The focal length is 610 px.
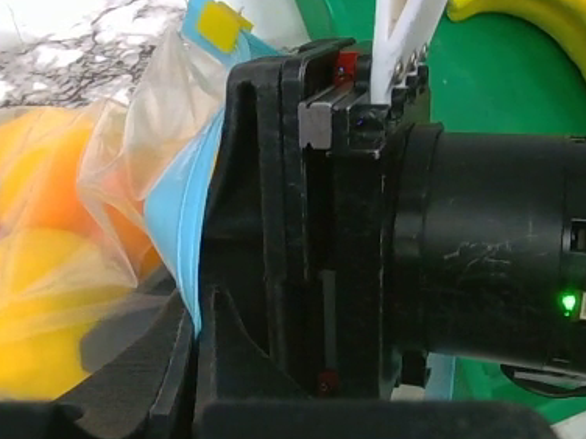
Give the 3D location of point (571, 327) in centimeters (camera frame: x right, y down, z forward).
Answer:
(5.7, 2.2, 13.2)

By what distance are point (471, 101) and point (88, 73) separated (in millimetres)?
260

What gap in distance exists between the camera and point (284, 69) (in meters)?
0.12

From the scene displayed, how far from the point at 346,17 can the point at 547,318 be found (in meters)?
0.27

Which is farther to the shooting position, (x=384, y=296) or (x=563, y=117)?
(x=563, y=117)

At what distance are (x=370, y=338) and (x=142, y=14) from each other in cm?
32.1

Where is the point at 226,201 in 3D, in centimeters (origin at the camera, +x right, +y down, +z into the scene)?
(-1.6, -0.4, 14.3)

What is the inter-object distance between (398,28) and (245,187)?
0.157ft

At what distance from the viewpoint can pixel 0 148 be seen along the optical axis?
283mm

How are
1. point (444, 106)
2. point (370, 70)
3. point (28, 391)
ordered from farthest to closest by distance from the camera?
point (444, 106)
point (28, 391)
point (370, 70)

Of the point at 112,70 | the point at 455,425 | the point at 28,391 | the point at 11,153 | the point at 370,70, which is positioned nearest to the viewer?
the point at 455,425

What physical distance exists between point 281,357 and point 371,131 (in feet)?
0.19

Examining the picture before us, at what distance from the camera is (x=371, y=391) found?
0.14 meters

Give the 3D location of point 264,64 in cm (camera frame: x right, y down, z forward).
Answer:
(-0.6, -3.2, 12.5)

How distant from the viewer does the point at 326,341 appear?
0.14 m

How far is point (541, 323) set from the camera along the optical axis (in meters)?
0.13

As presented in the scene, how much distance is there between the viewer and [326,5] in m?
0.36

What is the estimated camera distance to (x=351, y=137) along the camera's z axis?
12.0cm

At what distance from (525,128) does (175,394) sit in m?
0.41

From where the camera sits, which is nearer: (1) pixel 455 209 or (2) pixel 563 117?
(1) pixel 455 209

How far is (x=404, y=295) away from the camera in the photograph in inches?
5.47

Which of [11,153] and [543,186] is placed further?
[11,153]

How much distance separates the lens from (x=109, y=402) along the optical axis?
76 mm
